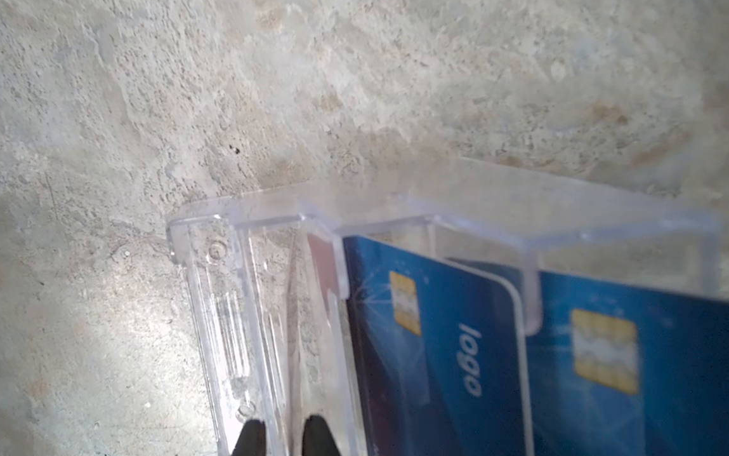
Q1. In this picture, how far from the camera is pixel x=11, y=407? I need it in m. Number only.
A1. 0.158

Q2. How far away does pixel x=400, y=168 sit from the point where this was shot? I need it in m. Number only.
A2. 0.158

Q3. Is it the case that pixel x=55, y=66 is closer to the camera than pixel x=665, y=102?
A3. Yep

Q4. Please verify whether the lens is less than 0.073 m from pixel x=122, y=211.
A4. Nope

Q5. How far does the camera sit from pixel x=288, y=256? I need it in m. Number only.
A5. 0.159

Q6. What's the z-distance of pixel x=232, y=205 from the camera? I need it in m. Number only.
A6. 0.151

